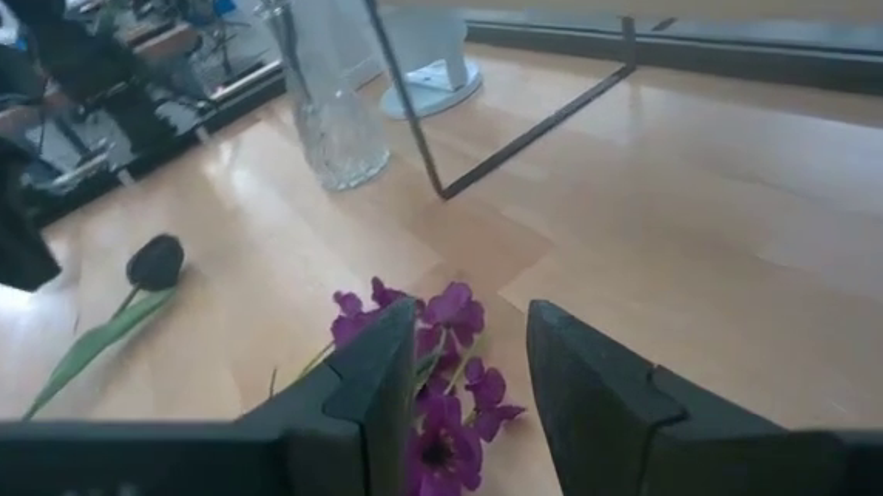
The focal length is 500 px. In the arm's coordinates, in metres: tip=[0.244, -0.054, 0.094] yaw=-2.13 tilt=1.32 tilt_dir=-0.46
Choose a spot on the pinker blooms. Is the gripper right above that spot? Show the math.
Pinker blooms: pixel (442, 417)
Going straight down, the gripper lands: below the image
Error right in the image ~ -0.022 m
Error up in the image ~ 0.013 m
Image right, in the arm's axes = (cos(yaw), sin(yaw)) = (cos(-2.13), sin(-2.13)) = (-0.531, -0.848)
Image up, in the arm's axes = (-sin(yaw), cos(yaw)) = (0.848, -0.531)
Move = error right * image right + error up * image up = -0.022 * (-0.531, -0.848) + 0.013 * (0.848, -0.531) = (0.023, 0.012) m
Target = tip + move = (0.244, -0.054) + (0.023, 0.012) = (0.267, -0.042) m
Distance to move = sqrt(0.023**2 + 0.012**2) = 0.026 m
Lined up (within 0.02 m)? 0.026 >= 0.02, so no
